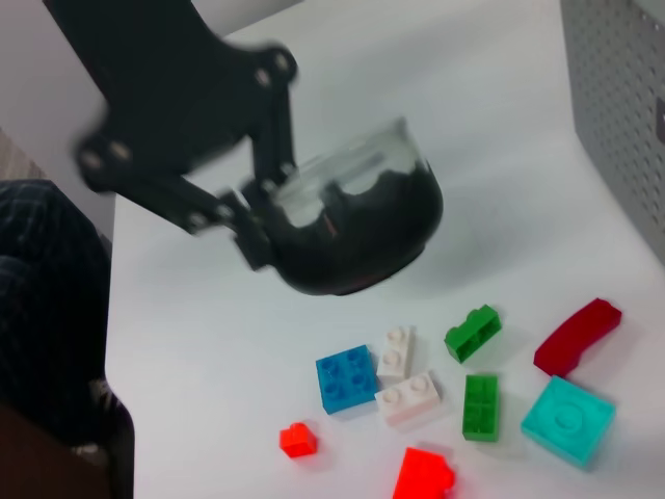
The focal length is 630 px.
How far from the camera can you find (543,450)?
0.300 metres

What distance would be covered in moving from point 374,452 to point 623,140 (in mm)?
203

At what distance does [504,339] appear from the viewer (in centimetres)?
34.2

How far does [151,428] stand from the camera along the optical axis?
15.25 inches

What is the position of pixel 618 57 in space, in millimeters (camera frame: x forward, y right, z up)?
(288, 127, 88)

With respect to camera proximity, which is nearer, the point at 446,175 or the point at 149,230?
the point at 446,175

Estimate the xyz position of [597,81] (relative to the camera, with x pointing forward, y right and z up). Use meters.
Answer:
(0.326, 0.133, 0.088)

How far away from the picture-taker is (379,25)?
1.909ft

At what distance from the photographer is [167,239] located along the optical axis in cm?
49.6

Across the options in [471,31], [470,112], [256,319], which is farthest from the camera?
[471,31]

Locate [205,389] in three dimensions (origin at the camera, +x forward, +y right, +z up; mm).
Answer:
(391, -83, -85)

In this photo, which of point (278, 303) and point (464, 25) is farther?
point (464, 25)

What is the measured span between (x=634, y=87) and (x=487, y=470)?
189 mm

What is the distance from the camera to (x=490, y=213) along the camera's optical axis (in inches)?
15.74

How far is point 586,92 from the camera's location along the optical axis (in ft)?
1.153

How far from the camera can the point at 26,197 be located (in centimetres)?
115.3

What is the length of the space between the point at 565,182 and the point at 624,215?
0.044 meters

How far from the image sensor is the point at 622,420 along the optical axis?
0.296 m

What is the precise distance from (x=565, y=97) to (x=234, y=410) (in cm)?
30.5

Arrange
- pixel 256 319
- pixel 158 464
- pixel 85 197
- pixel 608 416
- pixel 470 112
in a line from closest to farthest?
pixel 608 416, pixel 158 464, pixel 256 319, pixel 470 112, pixel 85 197

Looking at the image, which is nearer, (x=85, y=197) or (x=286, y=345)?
(x=286, y=345)

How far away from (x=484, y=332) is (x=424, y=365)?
0.038 meters

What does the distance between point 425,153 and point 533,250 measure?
121 millimetres
